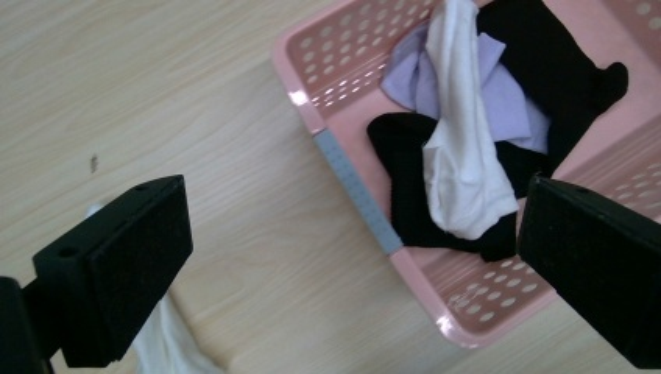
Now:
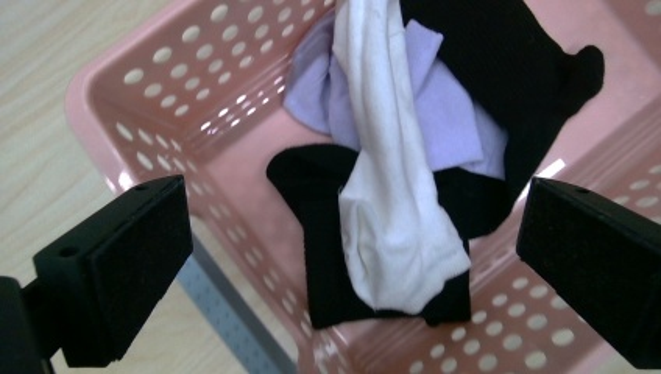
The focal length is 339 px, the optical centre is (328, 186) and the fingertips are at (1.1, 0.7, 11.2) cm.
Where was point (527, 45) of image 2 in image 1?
[568, 58]
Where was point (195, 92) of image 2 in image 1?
[326, 66]
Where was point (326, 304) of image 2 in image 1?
[408, 225]
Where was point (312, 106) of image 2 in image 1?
[403, 87]
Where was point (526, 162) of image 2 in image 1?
[565, 142]
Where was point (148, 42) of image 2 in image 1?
[324, 20]
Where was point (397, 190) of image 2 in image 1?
[471, 140]
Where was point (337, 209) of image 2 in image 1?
[421, 157]
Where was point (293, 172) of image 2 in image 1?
[388, 129]
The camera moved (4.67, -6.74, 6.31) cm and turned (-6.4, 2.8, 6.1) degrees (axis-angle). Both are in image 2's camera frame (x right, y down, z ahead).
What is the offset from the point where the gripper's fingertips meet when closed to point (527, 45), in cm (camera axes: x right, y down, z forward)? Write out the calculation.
Same point in image 1: (568, 58)
Lens distortion: small
With the camera's turn undone = (568, 58) rotated by (6.4, -2.8, -6.1) degrees = (539, -7)
Disparity in y = -7 - 45 = -52 px
Pixels from centre = -7 - 186 = -193 px
Depth = (focal length * move down - pixels from centre * move ahead) / disparity = (339 * (-6.74) - (-193) * 6.31) / (-52) = (-2284.86 - (-1217.83)) / (-52) = -1067.03 / (-52) = 20.5 cm
Right of the camera ≈ 12.2 cm
Down from the camera ≈ -8.6 cm
From the fingertips = (right, down, depth) - fingertips = (12.2, -8.6, 20.5) - (1.1, 0.7, 11.2) = (11.1, -9.3, 9.3) cm
Would closing now pinch that exact spot? no
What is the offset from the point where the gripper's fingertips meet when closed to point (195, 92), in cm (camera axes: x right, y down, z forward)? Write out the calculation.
Same point in image 1: (326, 66)
Lens distortion: small
With the camera's turn undone = (326, 66) rotated by (6.4, -2.8, -6.1) degrees = (293, 23)
Disparity in x = 293 - 195 = 98 px
Pixels from centre = 293 - 328 = -35 px
Depth = (focal length * move right - pixels from centre * move ahead) / disparity = (339 * 4.67 - (-35) * 6.31) / 98 = (1583.13 - (-220.85)) / 98 = 1803.98 / 98 = 18.4 cm
Right of the camera = (x - centre x) * depth / focal length = (195 - 328) * 18.4 / 339 = -7.2 cm
Down from the camera = (y - centre y) * depth / focal length = (92 - 186) * 18.4 / 339 = -5.1 cm
From the fingertips = (right, down, depth) - fingertips = (-7.2, -5.1, 18.4) - (1.1, 0.7, 11.2) = (-8.3, -5.8, 7.2) cm
Would closing now pinch that exact spot? no
